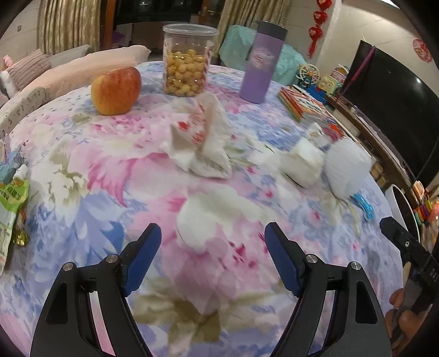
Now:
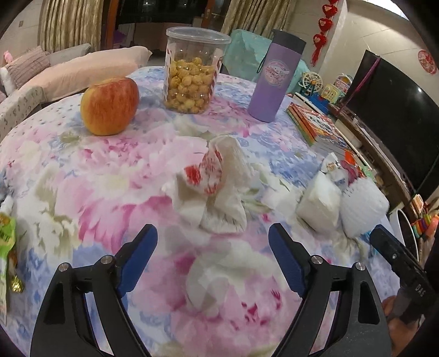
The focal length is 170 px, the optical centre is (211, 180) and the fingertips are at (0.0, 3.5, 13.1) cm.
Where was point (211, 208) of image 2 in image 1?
[200, 157]
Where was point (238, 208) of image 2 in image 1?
[221, 152]
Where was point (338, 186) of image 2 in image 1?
[322, 150]
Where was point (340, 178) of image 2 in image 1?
[324, 144]
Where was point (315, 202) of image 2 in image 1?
[296, 157]
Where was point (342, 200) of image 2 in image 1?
[325, 160]
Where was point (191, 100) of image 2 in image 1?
[187, 85]
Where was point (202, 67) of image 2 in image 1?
[195, 56]
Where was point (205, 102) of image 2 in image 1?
[200, 87]
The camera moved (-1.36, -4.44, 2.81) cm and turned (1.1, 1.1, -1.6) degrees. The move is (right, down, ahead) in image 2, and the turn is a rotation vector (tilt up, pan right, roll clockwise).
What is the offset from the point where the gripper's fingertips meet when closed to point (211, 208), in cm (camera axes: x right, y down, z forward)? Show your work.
In image 1: (200, 157)
Lens distortion: small
Without the rotation = (200, 157) rotated by (-1.1, -1.1, 1.6) degrees = (197, 160)
Shift in y = 160 - 208 = -48 px
Pixels from centre = 160 - 180 = -20 px
Depth = (focal length · move down - pixels from centre · move ahead) / shift = (170 · (-4.44) - (-20) · 2.81) / (-48) = (-754.8 - (-56.2)) / (-48) = -698.6 / (-48) = 14.6 cm
Right of the camera = (x - centre x) · depth / focal length = (211 - 211) · 14.6 / 170 = 0.0 cm
Down from the camera = (y - centre y) · depth / focal length = (208 - 180) · 14.6 / 170 = 2.4 cm
From the fingertips = (right, down, depth) - fingertips = (0.0, 2.4, 14.6) - (0.0, 3.5, 13.1) = (0.0, -1.1, 1.5) cm
Between the fingers? no
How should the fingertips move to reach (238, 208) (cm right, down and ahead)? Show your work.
In image 1: (221, 152)
Lens distortion: small
Without the rotation = (221, 152) rotated by (-1.1, -1.1, 1.6) degrees = (218, 156)
Shift in y = 156 - 208 = -52 px
Pixels from centre = 156 - 180 = -24 px
Depth = (focal length · move down - pixels from centre · move ahead) / shift = (170 · (-4.44) - (-24) · 2.81) / (-52) = (-754.8 - (-67.44)) / (-52) = -687.36 / (-52) = 13.2 cm
Right of the camera = (x - centre x) · depth / focal length = (238 - 211) · 13.2 / 170 = 2.1 cm
Down from the camera = (y - centre y) · depth / focal length = (208 - 180) · 13.2 / 170 = 2.2 cm
From the fingertips = (right, down, depth) - fingertips = (2.1, 2.2, 13.2) - (0.0, 3.5, 13.1) = (2.1, -1.3, 0.1) cm
Between the fingers? maybe
